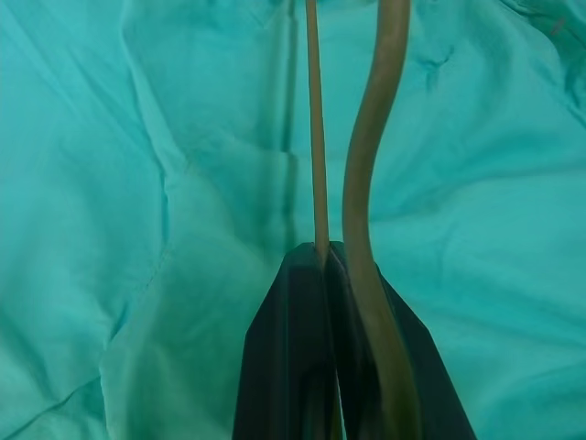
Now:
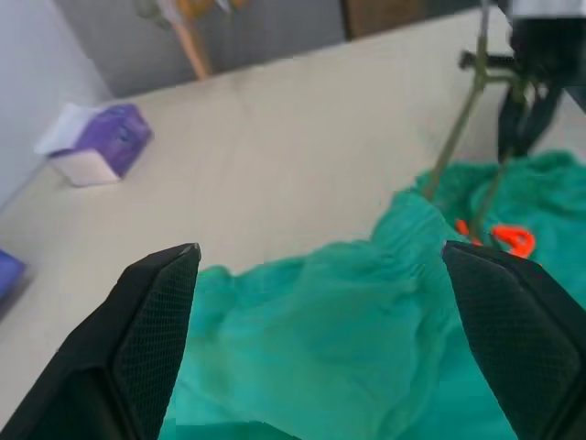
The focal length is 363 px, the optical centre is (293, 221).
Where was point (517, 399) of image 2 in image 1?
on the gripper
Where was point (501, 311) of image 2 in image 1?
on the gripper
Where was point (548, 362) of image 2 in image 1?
on the gripper
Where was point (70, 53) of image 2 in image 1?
out of view
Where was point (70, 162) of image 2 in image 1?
out of view
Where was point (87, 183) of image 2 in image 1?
out of view
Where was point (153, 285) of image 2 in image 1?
on the gripper
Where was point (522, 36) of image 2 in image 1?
out of view
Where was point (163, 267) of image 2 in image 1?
on the gripper
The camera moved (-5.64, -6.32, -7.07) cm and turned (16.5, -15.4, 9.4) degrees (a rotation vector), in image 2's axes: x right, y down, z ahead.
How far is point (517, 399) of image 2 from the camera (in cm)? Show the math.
In image 1: it moves with the camera, so can't triangulate
Depth ≈ 7.1 cm
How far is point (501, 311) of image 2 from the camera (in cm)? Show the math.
In image 1: it moves with the camera, so can't triangulate
Depth ≈ 7.6 cm
